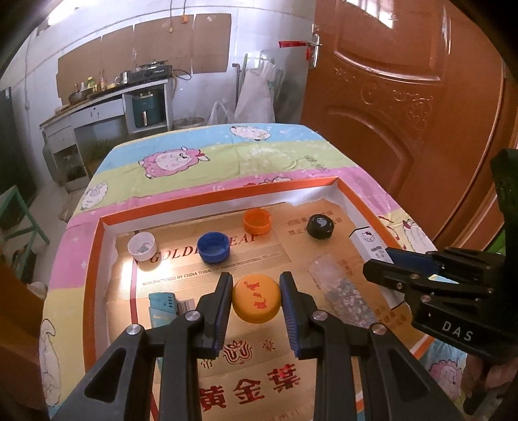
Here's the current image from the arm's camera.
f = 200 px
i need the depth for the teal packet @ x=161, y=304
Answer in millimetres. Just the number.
131
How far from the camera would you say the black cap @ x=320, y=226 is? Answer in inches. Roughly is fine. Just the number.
8
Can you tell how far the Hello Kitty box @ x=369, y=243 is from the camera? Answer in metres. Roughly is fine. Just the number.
0.15
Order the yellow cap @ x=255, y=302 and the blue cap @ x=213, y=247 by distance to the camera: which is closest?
yellow cap
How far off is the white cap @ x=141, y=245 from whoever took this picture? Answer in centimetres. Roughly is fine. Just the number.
17
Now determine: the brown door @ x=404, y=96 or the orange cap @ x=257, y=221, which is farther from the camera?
brown door
